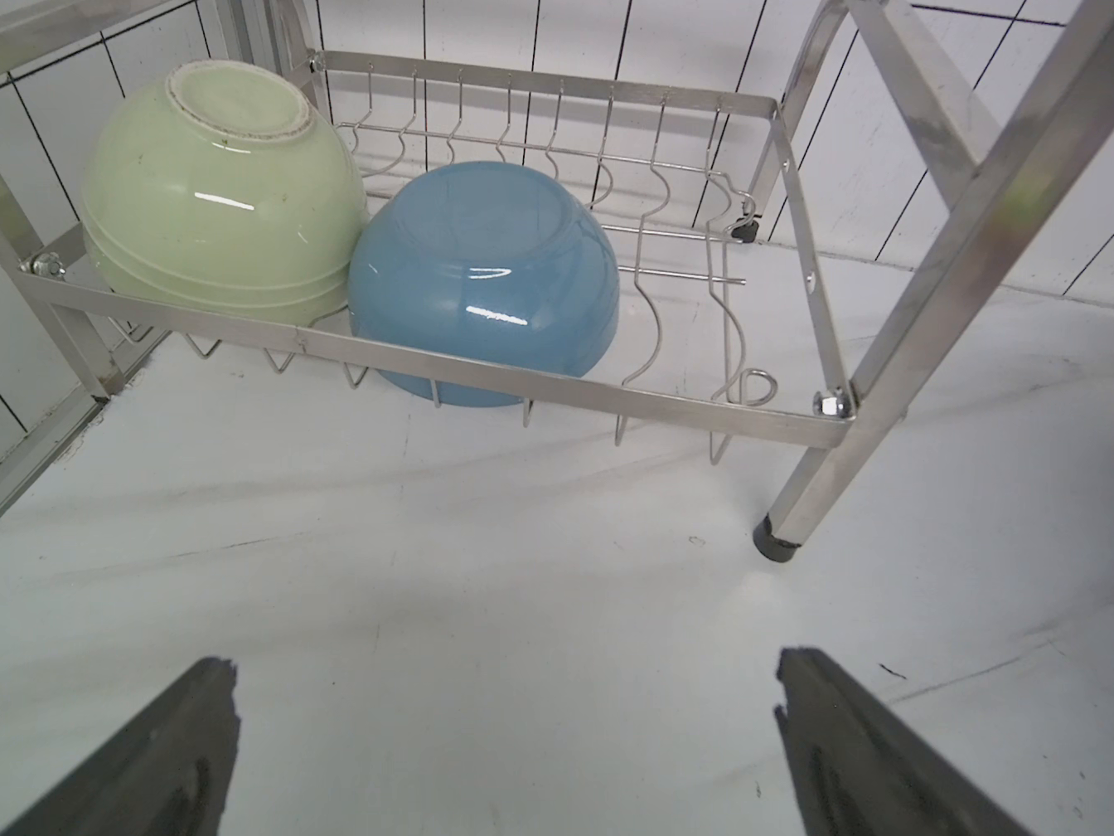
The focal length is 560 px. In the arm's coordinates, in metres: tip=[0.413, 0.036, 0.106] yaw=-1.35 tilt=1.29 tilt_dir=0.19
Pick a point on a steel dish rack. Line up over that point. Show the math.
Steel dish rack: pixel (526, 376)
Where the gripper would land: (450, 799)
Gap right in the picture ~ 0.018 m
Gap up in the picture ~ 0.089 m
Picture right, in the arm's axes = (cos(yaw), sin(yaw)) = (cos(-1.35), sin(-1.35)) = (0.219, -0.976)
Picture up, in the arm's axes = (-sin(yaw), cos(yaw)) = (0.976, 0.219)
Move = gap right * picture right + gap up * picture up = 0.018 * (0.219, -0.976) + 0.089 * (0.976, 0.219) = (0.091, 0.002) m
Target = tip + move = (0.413, 0.036) + (0.091, 0.002) = (0.504, 0.038) m
Length of the move = sqrt(0.091**2 + 0.002**2) = 0.091 m
Lined up before the move (within 0.02 m)? 0.091 >= 0.02, so no
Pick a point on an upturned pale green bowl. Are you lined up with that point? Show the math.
Upturned pale green bowl: pixel (217, 195)
Where the gripper would land: (450, 799)
Gap right in the picture ~ -0.085 m
Gap up in the picture ~ 0.133 m
Picture right, in the arm's axes = (cos(yaw), sin(yaw)) = (cos(-1.35), sin(-1.35)) = (0.219, -0.976)
Picture up, in the arm's axes = (-sin(yaw), cos(yaw)) = (0.976, 0.219)
Move = gap right * picture right + gap up * picture up = -0.085 * (0.219, -0.976) + 0.133 * (0.976, 0.219) = (0.111, 0.112) m
Target = tip + move = (0.413, 0.036) + (0.111, 0.112) = (0.524, 0.148) m
Length of the move = sqrt(0.111**2 + 0.112**2) = 0.158 m
Lined up (within 0.02 m)? 0.158 >= 0.02, so no
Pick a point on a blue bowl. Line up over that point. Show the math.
Blue bowl: pixel (485, 282)
Where the gripper would land: (450, 799)
Gap right in the picture ~ 0.004 m
Gap up in the picture ~ 0.114 m
Picture right, in the arm's axes = (cos(yaw), sin(yaw)) = (cos(-1.35), sin(-1.35)) = (0.219, -0.976)
Picture up, in the arm's axes = (-sin(yaw), cos(yaw)) = (0.976, 0.219)
Move = gap right * picture right + gap up * picture up = 0.004 * (0.219, -0.976) + 0.114 * (0.976, 0.219) = (0.112, 0.021) m
Target = tip + move = (0.413, 0.036) + (0.112, 0.021) = (0.525, 0.057) m
Length of the move = sqrt(0.112**2 + 0.021**2) = 0.114 m
Lined up before the move (within 0.02 m)? 0.114 >= 0.02, so no
